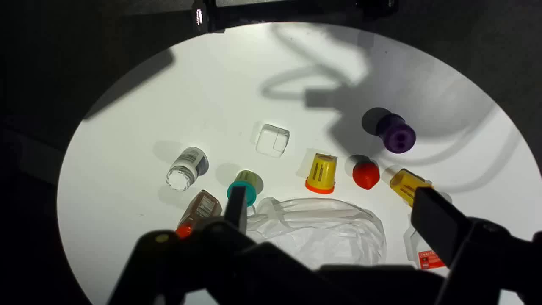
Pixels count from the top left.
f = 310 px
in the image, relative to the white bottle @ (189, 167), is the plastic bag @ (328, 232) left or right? right
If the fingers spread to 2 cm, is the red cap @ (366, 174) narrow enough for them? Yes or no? No.
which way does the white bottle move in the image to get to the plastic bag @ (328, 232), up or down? down
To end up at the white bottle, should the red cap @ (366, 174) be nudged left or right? left
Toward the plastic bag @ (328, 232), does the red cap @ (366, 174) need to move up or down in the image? down
